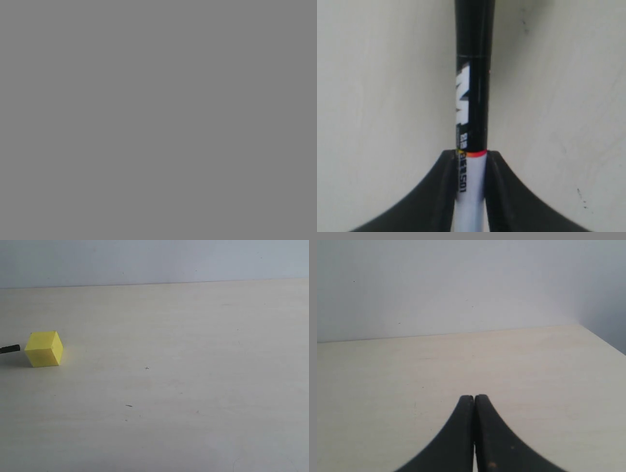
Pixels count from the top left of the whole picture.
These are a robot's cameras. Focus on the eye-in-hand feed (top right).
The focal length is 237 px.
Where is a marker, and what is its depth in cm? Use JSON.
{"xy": [472, 96], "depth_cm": 8.8}
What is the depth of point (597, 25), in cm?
12.2
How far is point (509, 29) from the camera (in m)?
0.130
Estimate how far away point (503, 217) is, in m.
0.066
